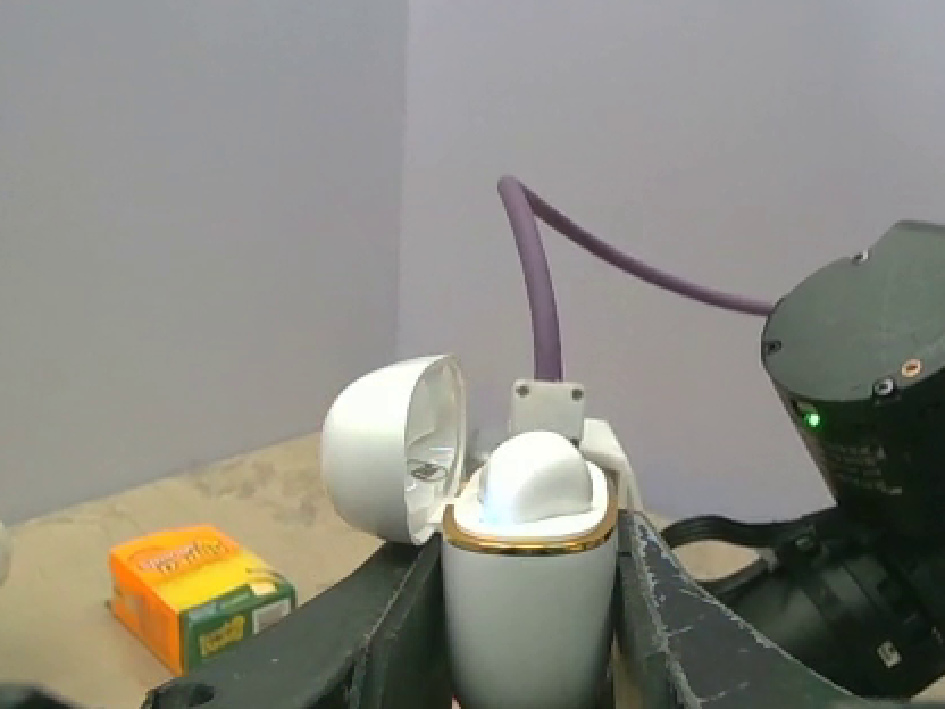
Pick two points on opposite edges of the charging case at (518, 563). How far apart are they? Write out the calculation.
Actual size ≈ 4.9 cm
Endpoints: (393, 365), (599, 692)
Size in the image = √((599 − 393)² + (692 − 365)²) = 386 px
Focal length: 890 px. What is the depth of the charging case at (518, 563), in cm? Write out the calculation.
Depth = focal length × actual size / size in the image = 890 × 4.9 / 386 = 11.3 cm
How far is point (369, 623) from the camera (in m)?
0.094
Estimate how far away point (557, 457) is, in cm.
10.9
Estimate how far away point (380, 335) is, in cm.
102.0
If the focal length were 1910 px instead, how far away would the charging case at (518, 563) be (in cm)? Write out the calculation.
Depth = focal length × actual size / size in the image = 1910 × 4.9 / 386 = 24.2 cm
